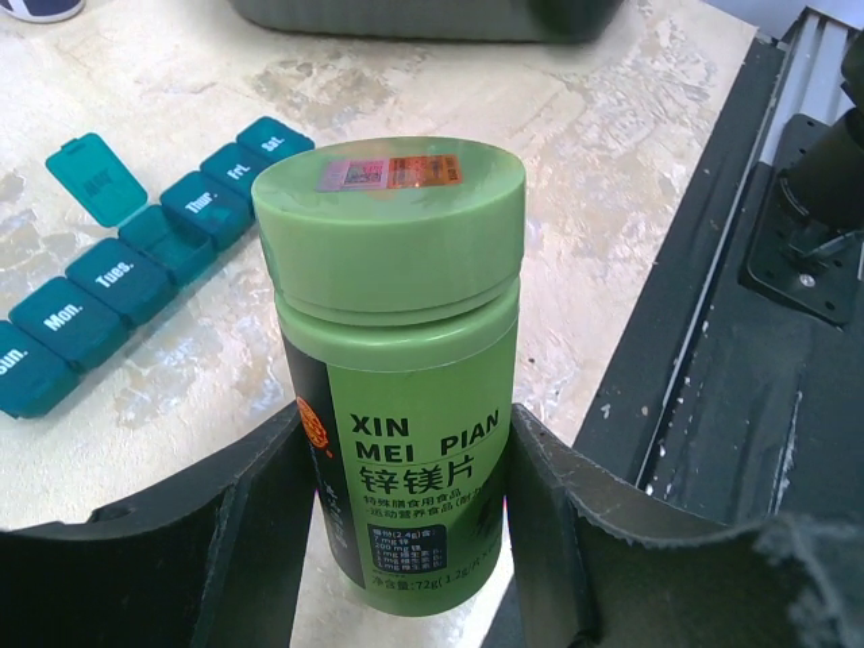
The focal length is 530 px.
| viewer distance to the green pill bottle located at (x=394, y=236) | 77 mm |
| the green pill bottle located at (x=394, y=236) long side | 112 mm |
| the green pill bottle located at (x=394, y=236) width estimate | 44 mm |
